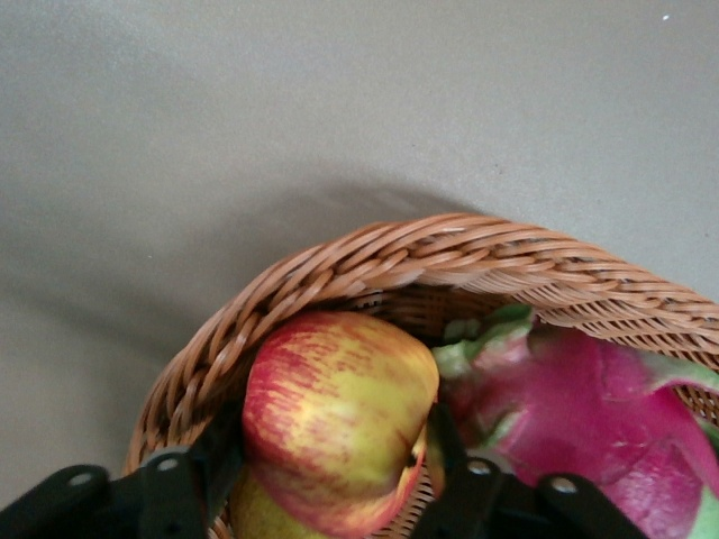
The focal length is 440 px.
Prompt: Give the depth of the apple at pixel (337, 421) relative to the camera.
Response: 12.9cm

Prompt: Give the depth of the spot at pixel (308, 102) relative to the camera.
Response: 18.8cm

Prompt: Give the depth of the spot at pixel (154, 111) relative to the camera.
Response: 17.9cm

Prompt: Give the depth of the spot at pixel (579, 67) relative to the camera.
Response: 20.2cm

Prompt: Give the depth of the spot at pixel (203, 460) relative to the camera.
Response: 11.9cm

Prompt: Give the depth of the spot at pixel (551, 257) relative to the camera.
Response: 15.6cm

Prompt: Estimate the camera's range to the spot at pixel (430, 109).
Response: 19.7cm

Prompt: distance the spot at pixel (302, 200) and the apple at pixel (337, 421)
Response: 10.7cm

